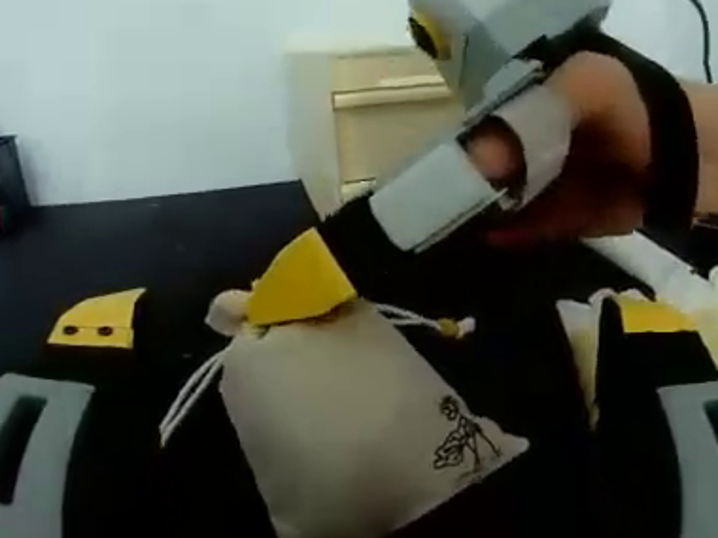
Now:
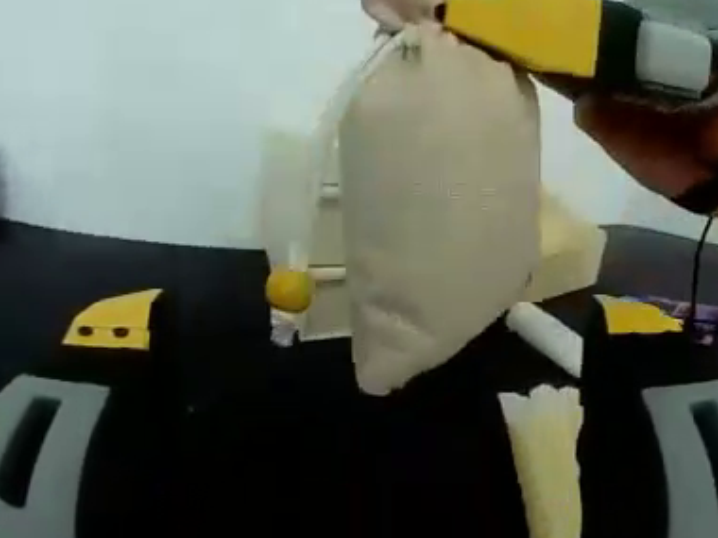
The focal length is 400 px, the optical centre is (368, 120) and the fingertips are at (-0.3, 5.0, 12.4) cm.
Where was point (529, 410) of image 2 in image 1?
[588, 316]
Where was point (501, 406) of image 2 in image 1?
[559, 313]
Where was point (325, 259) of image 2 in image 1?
[356, 173]
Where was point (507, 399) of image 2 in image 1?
[565, 306]
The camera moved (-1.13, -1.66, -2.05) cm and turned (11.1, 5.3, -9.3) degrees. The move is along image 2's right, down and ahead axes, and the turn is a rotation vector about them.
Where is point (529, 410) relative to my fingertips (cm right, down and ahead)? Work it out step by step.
Match in image 1: (588, 316)
Lens distortion: too large to triangulate
Depth ≈ 16.1 cm
Right of the camera ≈ 8.7 cm
Down from the camera ≈ 15.7 cm
From the fingertips = (right, down, depth) − fingertips = (8.7, 15.7, 16.1) − (-0.3, 5.0, 12.4) = (9.0, 10.7, 3.7) cm
Would the fingertips close on that exact spot? no
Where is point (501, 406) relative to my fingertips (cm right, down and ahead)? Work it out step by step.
Match in image 1: (559, 313)
Lens distortion: too large to triangulate
Depth ≈ 17.0 cm
Right of the camera ≈ 7.3 cm
Down from the camera ≈ 15.8 cm
From the fingertips = (right, down, depth) − fingertips = (7.3, 15.8, 17.0) − (-0.3, 5.0, 12.4) = (7.6, 10.8, 4.6) cm
Would the fingertips close on that exact spot? no
